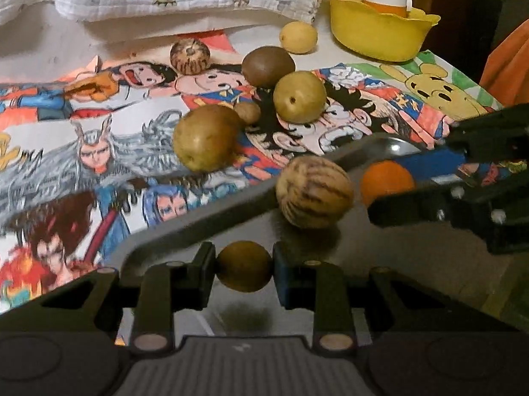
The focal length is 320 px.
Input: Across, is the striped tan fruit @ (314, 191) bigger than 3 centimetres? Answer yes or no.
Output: Yes.
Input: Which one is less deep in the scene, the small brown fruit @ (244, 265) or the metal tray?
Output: The small brown fruit.
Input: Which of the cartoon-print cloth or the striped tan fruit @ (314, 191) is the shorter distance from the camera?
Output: The striped tan fruit.
